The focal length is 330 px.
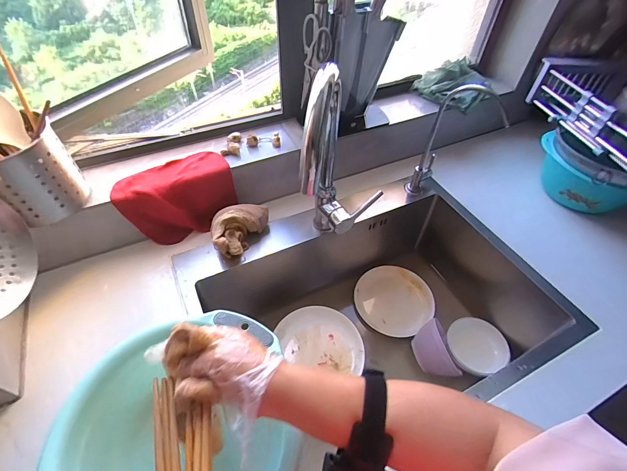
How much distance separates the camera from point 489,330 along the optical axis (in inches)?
28.19

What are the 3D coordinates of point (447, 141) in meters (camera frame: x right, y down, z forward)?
(0.354, -0.247, 0.881)

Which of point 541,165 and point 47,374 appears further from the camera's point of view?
point 541,165

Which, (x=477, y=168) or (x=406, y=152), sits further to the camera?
(x=477, y=168)

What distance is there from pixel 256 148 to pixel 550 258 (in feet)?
2.83

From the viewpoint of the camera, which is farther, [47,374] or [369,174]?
[369,174]

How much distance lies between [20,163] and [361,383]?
0.52 metres

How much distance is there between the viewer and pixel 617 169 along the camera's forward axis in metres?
0.61

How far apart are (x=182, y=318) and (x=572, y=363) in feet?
4.20

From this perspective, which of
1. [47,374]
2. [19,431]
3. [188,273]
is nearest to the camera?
[19,431]

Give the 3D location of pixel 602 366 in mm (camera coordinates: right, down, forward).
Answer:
(917, 415, 1055)

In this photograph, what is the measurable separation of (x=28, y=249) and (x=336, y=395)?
1.428 feet

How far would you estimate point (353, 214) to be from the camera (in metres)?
0.60

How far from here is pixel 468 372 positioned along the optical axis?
67.7 cm

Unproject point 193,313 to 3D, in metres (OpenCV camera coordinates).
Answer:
(-0.199, 0.128, 0.548)

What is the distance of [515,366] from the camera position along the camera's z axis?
50.9cm

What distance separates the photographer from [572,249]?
2.741 feet

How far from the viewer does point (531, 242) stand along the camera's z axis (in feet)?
3.19

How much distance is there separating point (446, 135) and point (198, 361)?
810 mm

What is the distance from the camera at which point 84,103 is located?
669mm

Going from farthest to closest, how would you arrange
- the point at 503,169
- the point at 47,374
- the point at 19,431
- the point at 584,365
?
the point at 584,365 > the point at 503,169 > the point at 47,374 > the point at 19,431

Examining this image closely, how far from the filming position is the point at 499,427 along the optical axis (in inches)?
11.08

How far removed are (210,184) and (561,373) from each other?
1.35 m
